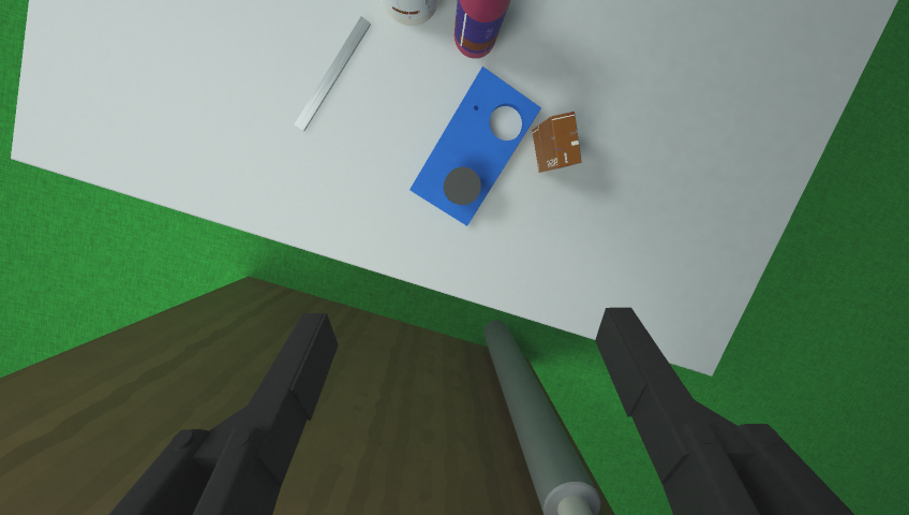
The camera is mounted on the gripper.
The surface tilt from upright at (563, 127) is 90°.
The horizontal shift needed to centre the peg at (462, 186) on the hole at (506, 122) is 0.097 meters.
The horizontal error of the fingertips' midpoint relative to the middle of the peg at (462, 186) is 0.065 meters.
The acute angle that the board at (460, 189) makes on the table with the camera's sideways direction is 58°.
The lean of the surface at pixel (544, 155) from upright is 0°.
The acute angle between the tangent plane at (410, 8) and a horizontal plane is 90°.
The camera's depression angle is 79°.
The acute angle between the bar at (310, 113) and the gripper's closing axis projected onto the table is 53°.
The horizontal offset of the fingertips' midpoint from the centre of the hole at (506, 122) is 0.160 meters.
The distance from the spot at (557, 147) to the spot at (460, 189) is 0.115 meters.
